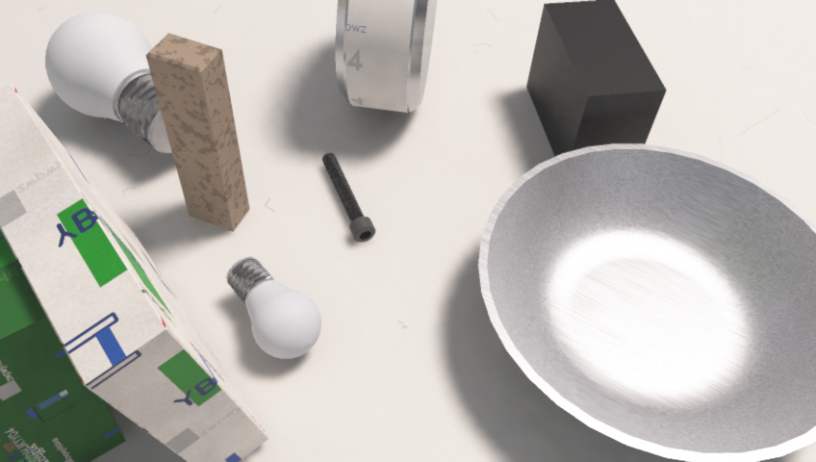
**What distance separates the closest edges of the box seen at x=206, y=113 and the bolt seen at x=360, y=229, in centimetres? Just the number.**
3.5

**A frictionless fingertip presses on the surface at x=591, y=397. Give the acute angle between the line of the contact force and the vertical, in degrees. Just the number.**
35

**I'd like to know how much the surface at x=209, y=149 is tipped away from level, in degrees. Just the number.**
90

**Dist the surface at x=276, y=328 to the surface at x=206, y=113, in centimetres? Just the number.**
7.6

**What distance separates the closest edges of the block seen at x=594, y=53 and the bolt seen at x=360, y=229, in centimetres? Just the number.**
8.9

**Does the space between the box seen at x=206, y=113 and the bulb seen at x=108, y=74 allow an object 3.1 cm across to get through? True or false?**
false

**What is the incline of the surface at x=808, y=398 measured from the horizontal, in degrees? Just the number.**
52

